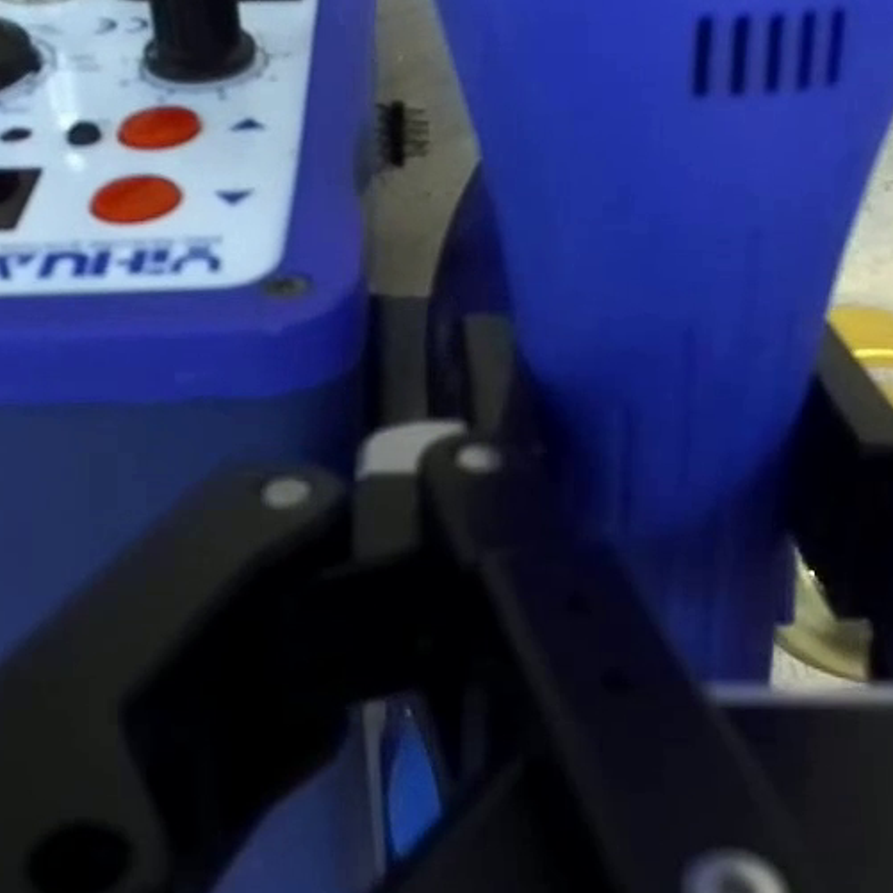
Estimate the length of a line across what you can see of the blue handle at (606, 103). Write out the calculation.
Physical span ≈ 4.4 cm
Edge pixels: (456, 66), (870, 169)
Apparent span = √((870 − 456)² + (169 − 66)²) = 427 px
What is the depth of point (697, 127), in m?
0.125
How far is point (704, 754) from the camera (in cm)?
8.0
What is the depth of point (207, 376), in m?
0.145
